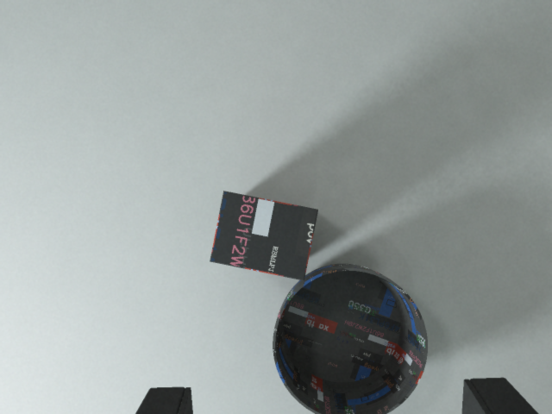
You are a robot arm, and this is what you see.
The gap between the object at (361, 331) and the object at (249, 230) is 6 millimeters.
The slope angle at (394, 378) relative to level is 86 degrees.
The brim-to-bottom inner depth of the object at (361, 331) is 62 millimeters.
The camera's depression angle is 88 degrees.
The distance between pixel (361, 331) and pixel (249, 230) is 157 millimeters.
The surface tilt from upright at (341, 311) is 90 degrees.
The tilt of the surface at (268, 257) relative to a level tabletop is 0 degrees.
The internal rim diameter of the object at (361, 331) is 101 millimeters.
